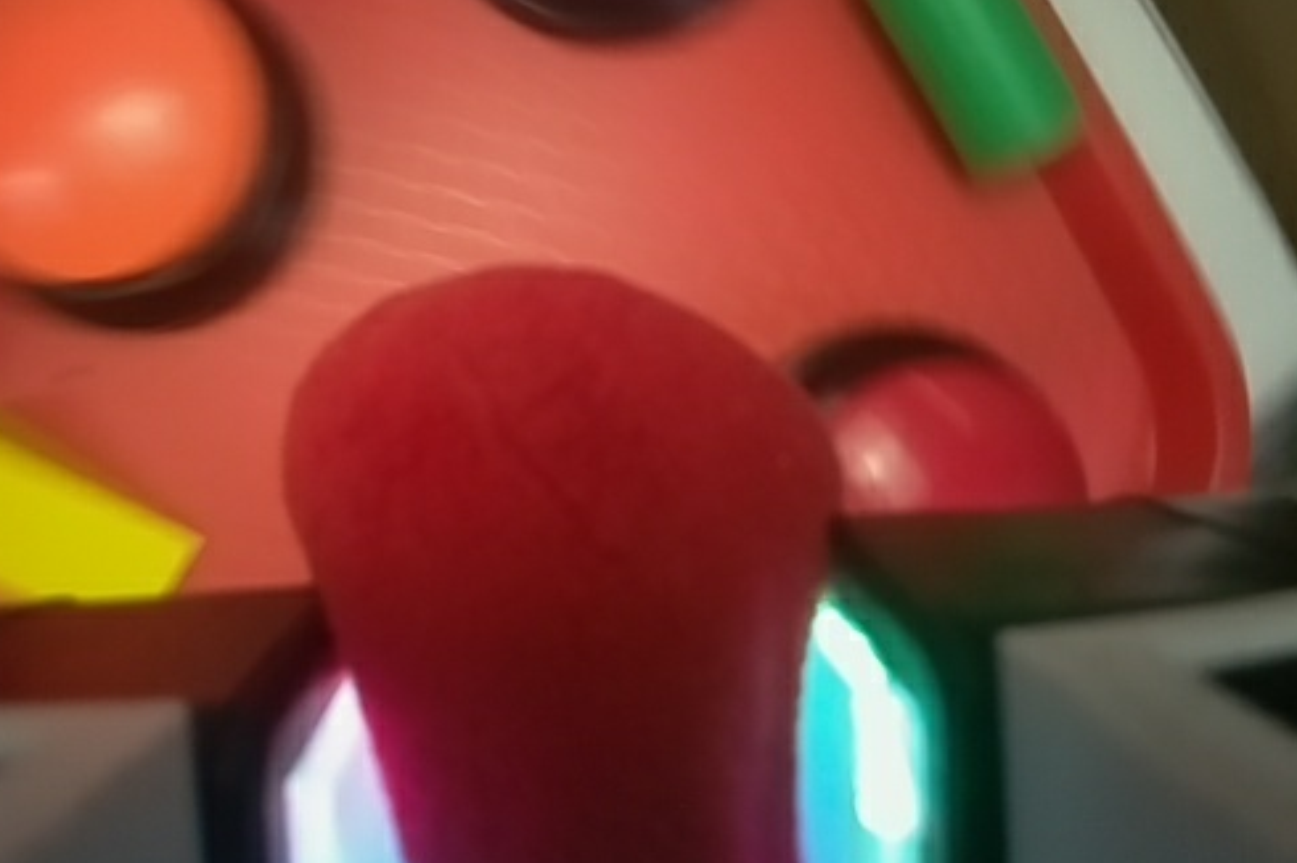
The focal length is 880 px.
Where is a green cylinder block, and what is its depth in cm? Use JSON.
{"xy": [970, 35], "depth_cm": 20.6}
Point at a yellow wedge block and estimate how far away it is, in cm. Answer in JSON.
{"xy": [17, 517], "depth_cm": 19.3}
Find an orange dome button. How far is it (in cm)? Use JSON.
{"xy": [86, 115], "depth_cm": 17.2}
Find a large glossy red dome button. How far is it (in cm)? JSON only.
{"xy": [948, 432], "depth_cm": 19.2}
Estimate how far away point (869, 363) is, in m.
0.201
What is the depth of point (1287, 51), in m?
0.218
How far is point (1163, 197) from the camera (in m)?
0.241
